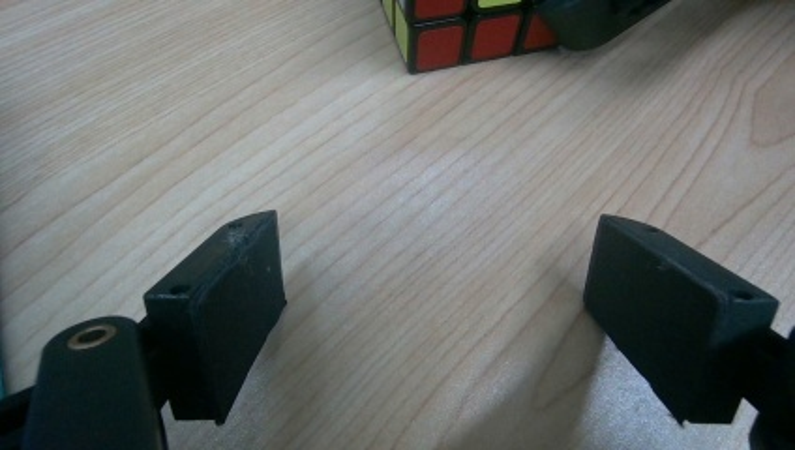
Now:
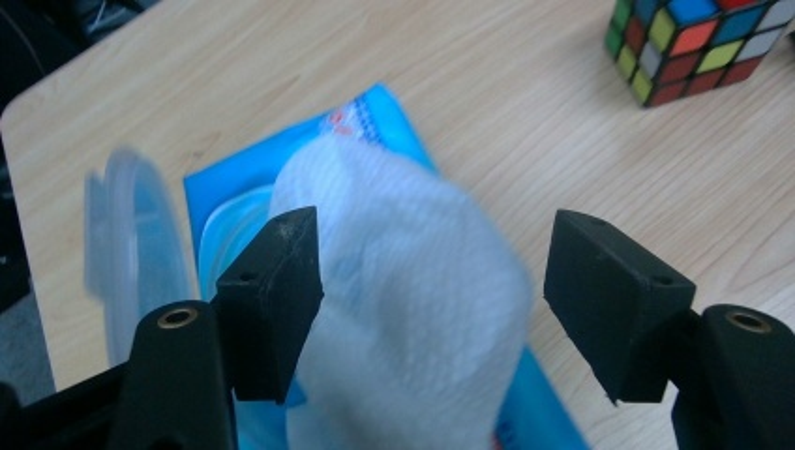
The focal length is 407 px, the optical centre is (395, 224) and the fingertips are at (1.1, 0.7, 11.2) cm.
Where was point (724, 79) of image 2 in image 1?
[520, 43]
